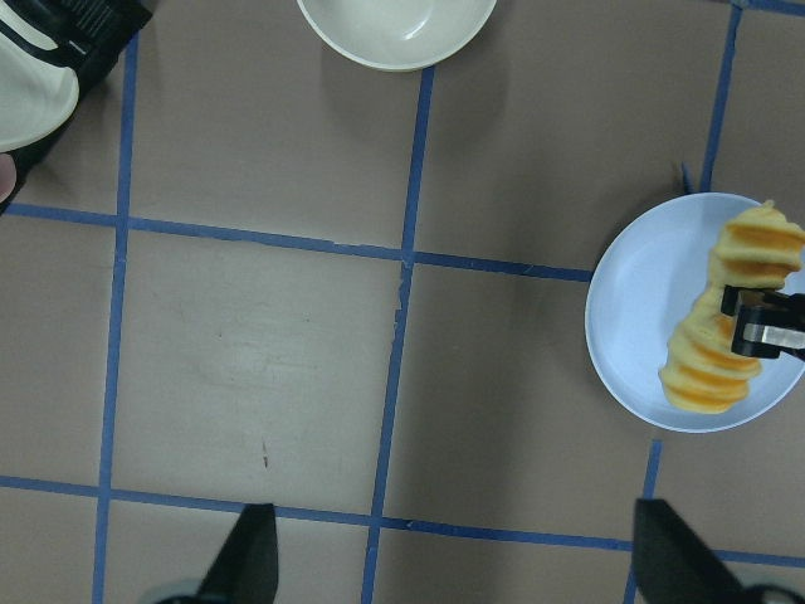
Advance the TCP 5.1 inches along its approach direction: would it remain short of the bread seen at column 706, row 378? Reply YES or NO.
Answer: YES.
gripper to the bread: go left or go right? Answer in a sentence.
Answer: The side of the gripper that the bread is on is the right.
